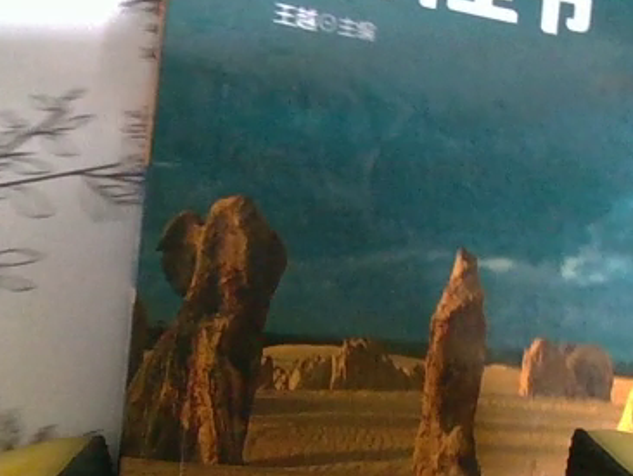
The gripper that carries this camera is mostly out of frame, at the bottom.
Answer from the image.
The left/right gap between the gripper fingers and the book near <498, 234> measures 23 millimetres right.
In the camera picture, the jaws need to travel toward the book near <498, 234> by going up.
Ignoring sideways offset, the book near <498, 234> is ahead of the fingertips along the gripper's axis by 20 millimetres.
